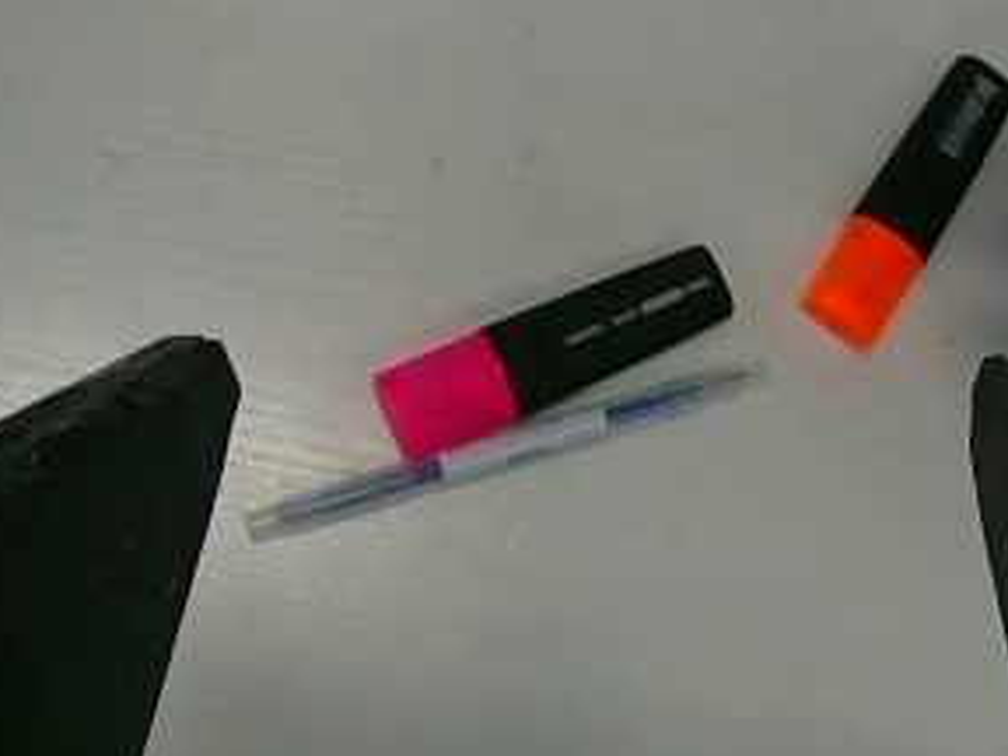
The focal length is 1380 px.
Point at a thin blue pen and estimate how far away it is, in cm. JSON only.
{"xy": [565, 432], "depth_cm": 38.6}
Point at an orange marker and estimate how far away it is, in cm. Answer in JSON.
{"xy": [901, 222], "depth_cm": 41.7}
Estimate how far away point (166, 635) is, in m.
0.13
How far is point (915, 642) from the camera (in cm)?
40.0
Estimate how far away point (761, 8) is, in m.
0.44
